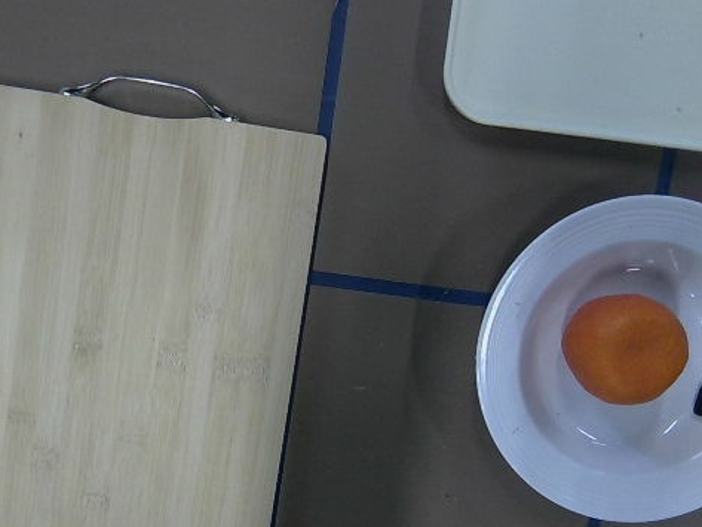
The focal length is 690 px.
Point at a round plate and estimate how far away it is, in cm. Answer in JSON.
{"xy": [646, 462], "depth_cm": 49.6}
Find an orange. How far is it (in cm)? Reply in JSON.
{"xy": [622, 340], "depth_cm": 42.9}
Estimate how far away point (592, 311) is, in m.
0.456
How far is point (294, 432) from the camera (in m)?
0.495
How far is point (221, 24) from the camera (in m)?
0.456
